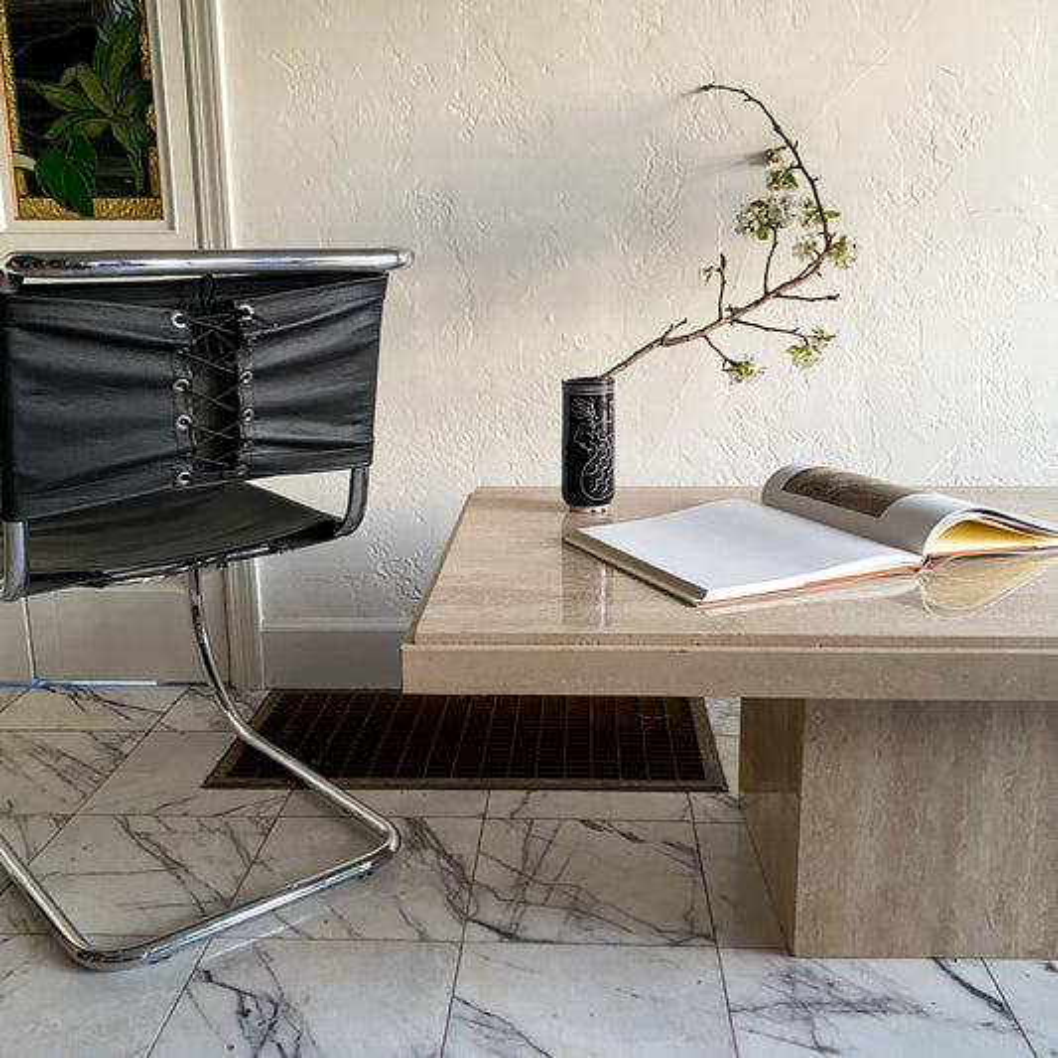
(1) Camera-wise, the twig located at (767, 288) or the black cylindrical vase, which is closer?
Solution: The black cylindrical vase
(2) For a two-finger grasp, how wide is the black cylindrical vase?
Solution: About 0.07 m
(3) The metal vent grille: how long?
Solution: About 0.77 m
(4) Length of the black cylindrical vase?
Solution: About 0.18 m
